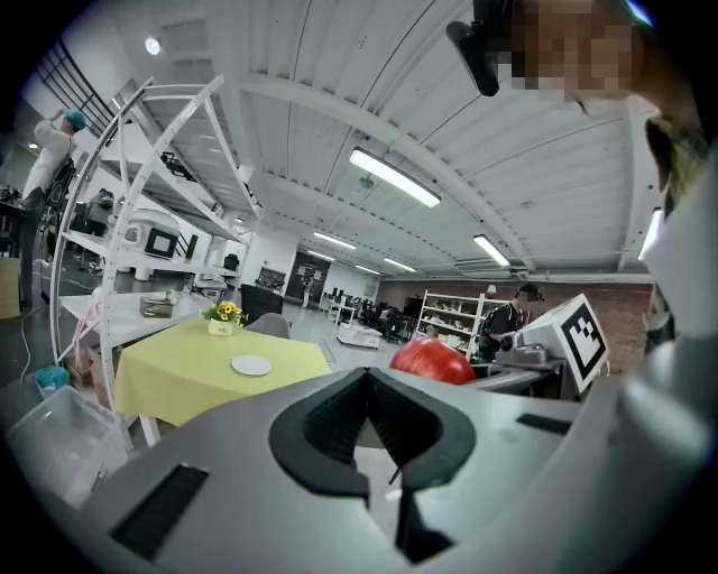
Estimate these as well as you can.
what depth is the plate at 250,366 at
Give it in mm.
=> 556 mm
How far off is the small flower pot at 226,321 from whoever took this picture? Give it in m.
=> 0.720 m
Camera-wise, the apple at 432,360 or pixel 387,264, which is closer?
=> the apple at 432,360
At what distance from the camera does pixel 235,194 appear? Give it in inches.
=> 59.1 in
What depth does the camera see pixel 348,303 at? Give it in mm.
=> 5268 mm
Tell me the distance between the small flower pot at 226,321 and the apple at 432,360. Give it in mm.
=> 966 mm
